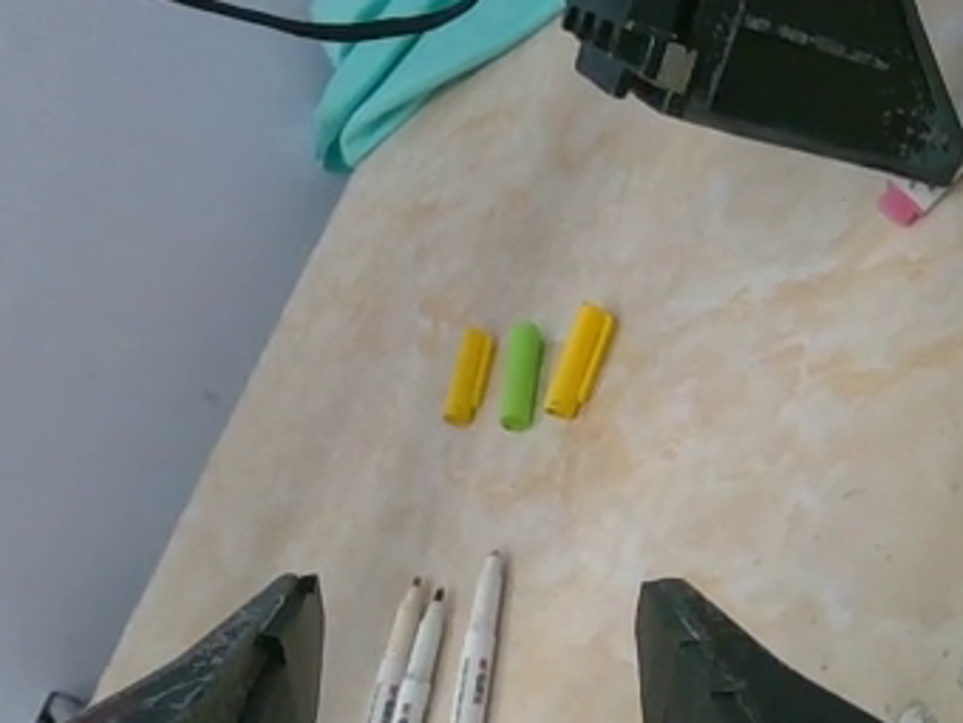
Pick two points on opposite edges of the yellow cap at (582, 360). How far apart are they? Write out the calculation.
Real span ~ 3.9 cm
Endpoints: (561, 416), (601, 310)
Span in pixels = sqrt((601 - 561)**2 + (416 - 310)**2) = 113 px
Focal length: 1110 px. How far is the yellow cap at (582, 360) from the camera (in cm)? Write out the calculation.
Depth = focal length * real span / span in pixels = 1110 * 3.9 / 113 = 38.3 cm
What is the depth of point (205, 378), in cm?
72.6
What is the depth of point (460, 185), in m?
0.546
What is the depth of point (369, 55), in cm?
66.2
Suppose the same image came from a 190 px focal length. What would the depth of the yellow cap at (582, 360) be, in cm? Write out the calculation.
Depth = focal length * real span / span in pixels = 190 * 3.9 / 113 = 6.6 cm
